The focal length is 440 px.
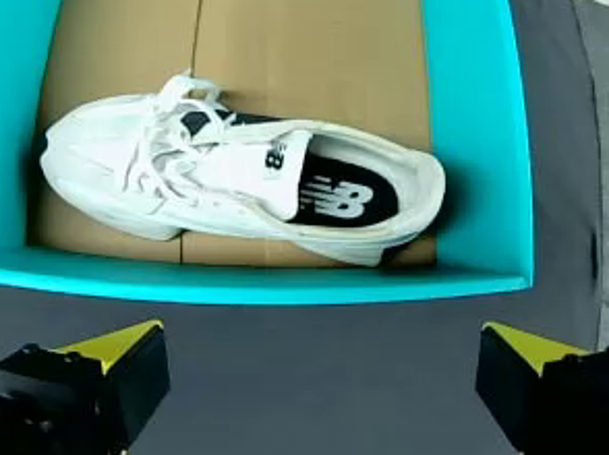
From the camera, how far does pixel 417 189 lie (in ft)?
0.871

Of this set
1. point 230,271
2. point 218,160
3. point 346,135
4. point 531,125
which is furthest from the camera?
point 531,125

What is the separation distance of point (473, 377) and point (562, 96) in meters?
0.304

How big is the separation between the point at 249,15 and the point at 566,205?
0.361 metres

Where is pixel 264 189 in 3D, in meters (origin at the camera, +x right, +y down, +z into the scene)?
(-0.022, -0.021, 0.239)

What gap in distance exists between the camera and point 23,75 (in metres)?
0.293

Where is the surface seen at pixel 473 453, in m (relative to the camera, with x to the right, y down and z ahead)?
(0.162, 0.231, 0.369)

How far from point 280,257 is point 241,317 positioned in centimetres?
6.0

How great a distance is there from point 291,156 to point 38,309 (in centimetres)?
27.2

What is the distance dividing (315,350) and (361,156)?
16.6 cm

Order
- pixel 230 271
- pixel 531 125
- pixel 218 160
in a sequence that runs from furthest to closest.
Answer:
pixel 531 125 > pixel 230 271 > pixel 218 160

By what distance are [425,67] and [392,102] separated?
0.050 meters

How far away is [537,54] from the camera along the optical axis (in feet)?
1.275

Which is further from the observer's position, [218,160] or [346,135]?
[346,135]

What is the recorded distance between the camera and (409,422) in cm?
36.3

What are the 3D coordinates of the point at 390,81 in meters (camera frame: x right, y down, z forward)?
(0.076, -0.128, 0.364)

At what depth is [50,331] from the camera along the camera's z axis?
331 millimetres

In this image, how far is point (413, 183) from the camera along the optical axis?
27.3 cm

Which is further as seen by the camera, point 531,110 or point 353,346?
point 531,110

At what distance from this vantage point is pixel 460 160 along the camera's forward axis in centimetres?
31.6

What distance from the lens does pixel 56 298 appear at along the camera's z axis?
332 mm

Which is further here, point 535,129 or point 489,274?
point 535,129

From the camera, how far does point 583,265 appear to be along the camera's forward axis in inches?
15.27
